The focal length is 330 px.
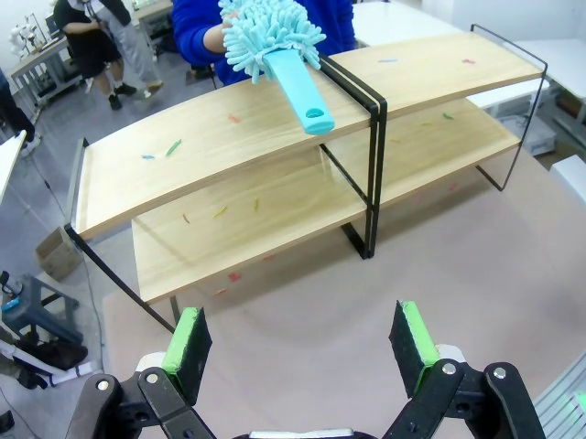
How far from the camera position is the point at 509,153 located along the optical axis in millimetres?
783

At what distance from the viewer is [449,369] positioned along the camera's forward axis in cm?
8.8

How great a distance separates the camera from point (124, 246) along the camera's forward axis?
5.784 ft

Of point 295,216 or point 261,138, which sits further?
point 295,216

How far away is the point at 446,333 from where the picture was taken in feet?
1.789

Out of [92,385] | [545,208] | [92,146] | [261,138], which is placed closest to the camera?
[92,385]

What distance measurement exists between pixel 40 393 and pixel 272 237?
6.230ft

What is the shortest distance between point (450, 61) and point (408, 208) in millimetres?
345

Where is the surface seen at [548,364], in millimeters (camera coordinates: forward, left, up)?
(461, -489, -268)

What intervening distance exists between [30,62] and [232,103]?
4.244 metres

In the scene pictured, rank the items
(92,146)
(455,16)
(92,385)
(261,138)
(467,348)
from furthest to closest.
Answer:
(455,16) → (467,348) → (92,146) → (261,138) → (92,385)

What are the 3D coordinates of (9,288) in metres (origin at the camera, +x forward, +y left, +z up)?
(1.233, 1.460, -0.326)

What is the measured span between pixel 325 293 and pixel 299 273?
0.219 ft

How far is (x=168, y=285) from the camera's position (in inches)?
19.47

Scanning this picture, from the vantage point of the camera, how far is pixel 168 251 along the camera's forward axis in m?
0.532

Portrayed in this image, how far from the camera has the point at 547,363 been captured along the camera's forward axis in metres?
0.464

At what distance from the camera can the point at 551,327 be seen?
50.2 cm

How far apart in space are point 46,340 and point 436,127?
213.7 cm

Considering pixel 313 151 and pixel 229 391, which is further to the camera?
pixel 313 151

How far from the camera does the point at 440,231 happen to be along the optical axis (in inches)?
26.47

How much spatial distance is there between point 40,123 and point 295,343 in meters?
4.365

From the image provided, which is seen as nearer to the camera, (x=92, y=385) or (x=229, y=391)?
(x=92, y=385)

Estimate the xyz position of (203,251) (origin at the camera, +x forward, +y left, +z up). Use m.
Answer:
(0.527, 0.147, -0.042)
